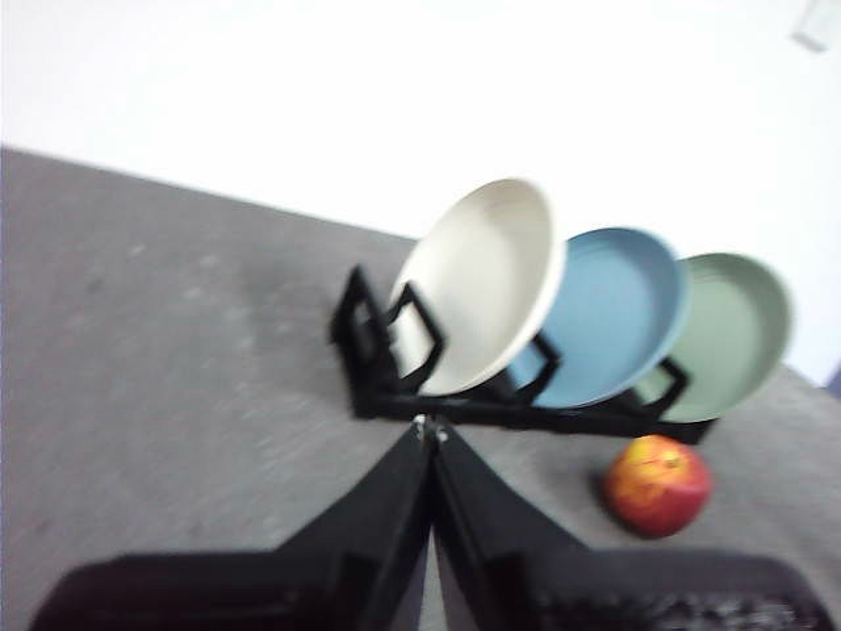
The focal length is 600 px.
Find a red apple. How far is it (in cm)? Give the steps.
Pixel: (659, 483)
Edges: (623, 519), (691, 450)
Apparent size = sqrt((691 - 623)^2 + (519 - 450)^2) = 97 px
Physical size ≈ 7.6 cm
Distance = focal length * physical size / apparent size = 600 * 7.6 / 97 = 47.0 cm
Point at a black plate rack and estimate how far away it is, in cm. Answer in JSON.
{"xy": [381, 393], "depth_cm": 47.2}
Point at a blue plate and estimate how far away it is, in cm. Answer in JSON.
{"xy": [618, 314], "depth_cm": 56.4}
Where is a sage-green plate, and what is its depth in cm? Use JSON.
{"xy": [728, 347], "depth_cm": 62.5}
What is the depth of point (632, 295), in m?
0.56
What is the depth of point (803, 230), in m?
1.20
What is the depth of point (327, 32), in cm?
71.5
